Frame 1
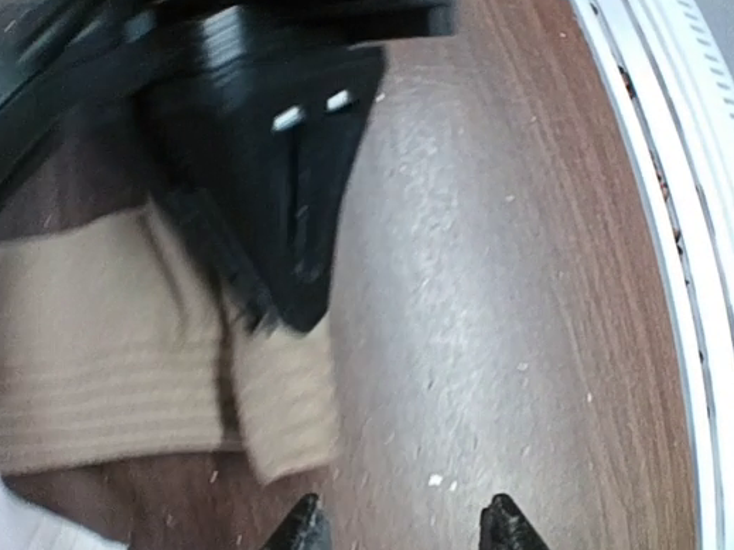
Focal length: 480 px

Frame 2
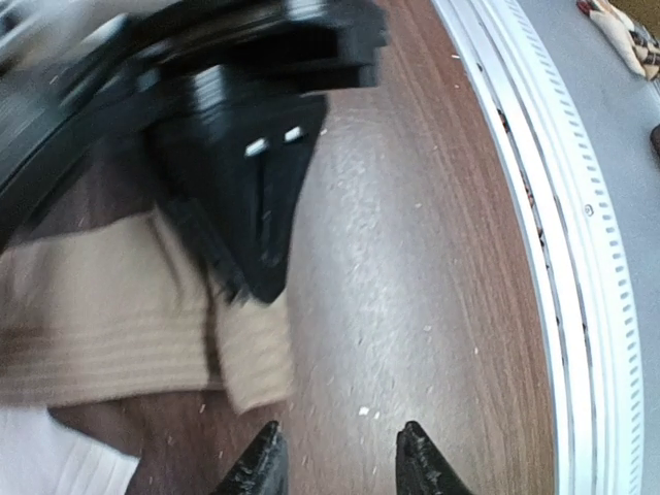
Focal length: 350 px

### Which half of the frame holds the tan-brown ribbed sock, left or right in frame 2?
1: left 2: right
1

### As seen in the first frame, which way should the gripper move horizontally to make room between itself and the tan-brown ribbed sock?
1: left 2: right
2

